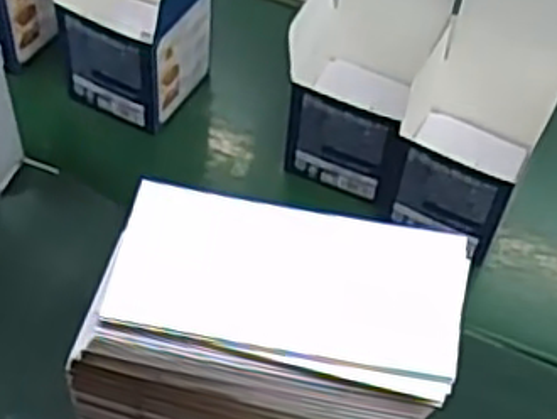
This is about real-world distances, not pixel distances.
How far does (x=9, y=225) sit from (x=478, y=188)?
31.4 cm

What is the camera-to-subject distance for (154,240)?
0.448m

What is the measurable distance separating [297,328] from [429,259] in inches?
2.77

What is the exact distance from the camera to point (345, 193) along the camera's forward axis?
0.698 m

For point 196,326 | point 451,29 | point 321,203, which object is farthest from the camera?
point 321,203

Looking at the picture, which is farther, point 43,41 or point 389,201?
point 43,41

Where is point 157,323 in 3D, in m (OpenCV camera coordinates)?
(-0.053, 0.050, 0.426)

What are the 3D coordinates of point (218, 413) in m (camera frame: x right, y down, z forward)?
(-0.029, 0.097, 0.458)

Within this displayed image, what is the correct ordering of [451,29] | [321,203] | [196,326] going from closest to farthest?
[196,326] < [451,29] < [321,203]

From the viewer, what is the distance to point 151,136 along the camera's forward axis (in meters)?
0.720

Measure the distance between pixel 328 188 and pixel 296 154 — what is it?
3.4 cm

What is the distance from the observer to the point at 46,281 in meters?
0.630

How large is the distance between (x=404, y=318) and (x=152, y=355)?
0.114m

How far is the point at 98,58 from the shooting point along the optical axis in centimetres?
68.6

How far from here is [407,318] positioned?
0.431 m

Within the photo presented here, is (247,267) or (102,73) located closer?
(247,267)

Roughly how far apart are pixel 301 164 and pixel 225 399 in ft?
0.916

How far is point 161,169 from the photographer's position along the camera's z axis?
0.737 m

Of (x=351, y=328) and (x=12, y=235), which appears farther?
(x=12, y=235)

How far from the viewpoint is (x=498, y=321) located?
2.102 feet

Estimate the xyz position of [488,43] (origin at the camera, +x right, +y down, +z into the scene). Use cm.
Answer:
(13.3, -10.5, 62.6)

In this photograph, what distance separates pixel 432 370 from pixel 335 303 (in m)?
0.054

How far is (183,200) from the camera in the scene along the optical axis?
0.459m
